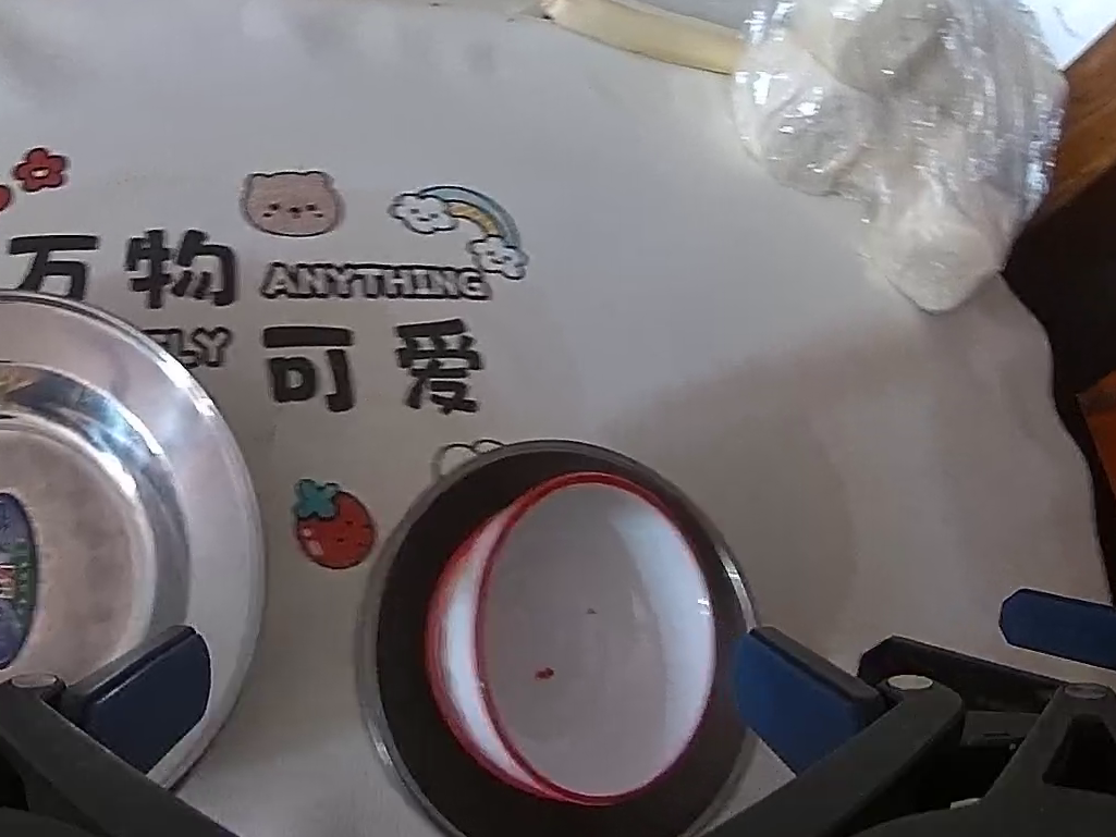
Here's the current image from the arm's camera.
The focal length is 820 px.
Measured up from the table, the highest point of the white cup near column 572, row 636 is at seven centimetres.
